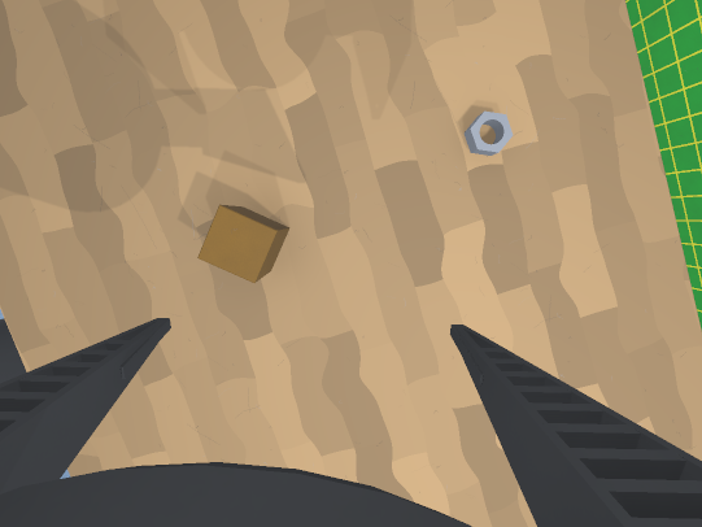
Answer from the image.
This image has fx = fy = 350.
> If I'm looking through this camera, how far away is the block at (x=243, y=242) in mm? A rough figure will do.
210 mm
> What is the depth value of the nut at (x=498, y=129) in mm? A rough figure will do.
247 mm
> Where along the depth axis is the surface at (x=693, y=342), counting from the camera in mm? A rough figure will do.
278 mm
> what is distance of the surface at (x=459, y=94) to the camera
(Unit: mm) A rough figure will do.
250 mm
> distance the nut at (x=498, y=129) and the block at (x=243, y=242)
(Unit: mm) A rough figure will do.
190 mm
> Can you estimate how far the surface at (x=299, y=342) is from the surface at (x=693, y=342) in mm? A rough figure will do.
298 mm
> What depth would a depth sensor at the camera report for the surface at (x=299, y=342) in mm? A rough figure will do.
272 mm
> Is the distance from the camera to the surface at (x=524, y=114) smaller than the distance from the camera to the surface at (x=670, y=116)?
yes
